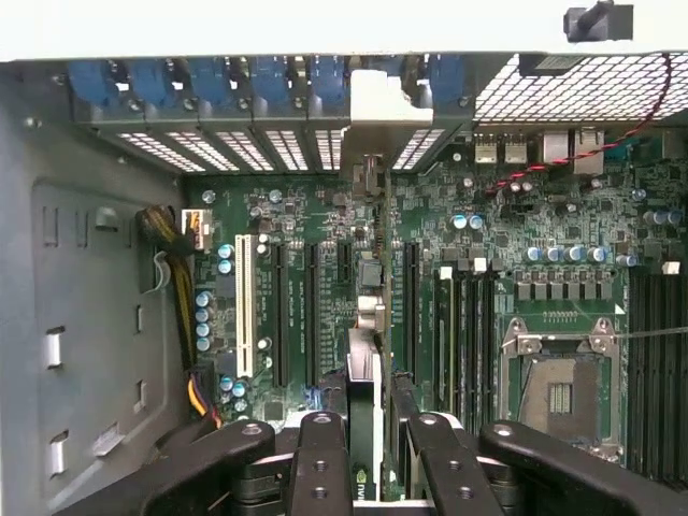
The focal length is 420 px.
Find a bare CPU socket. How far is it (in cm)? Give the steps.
Pixel: (560, 388)
Edges: (502, 386), (620, 387)
Span in the image = sqrt((620 - 502)^2 + (387 - 386)^2) = 118 px
Real span: about 7.6 cm
Depth = focal length * real span / span in the image = 420 * 7.6 / 118 = 27.1 cm
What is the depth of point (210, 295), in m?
0.26
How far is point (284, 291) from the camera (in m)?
0.26
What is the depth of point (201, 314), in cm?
25.6
